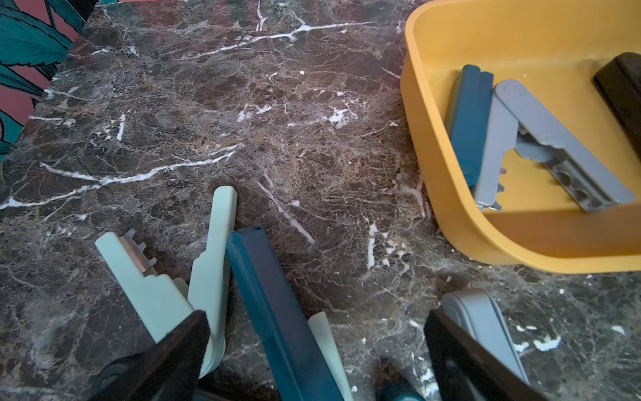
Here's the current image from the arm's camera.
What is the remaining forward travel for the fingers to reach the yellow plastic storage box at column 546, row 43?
About 0.243 meters
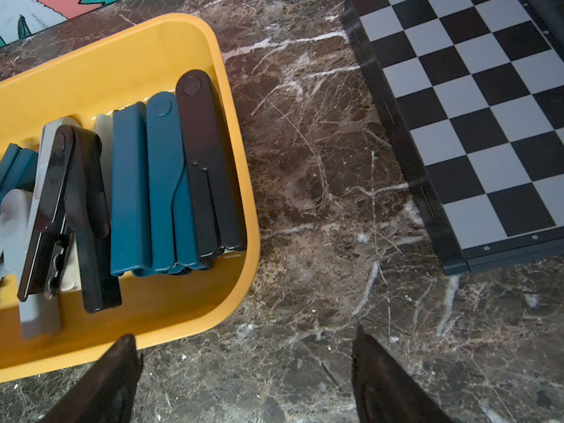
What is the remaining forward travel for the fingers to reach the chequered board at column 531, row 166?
About 0.110 meters
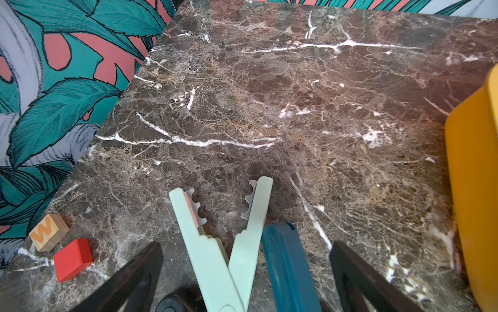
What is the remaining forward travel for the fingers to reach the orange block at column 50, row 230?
About 0.088 meters
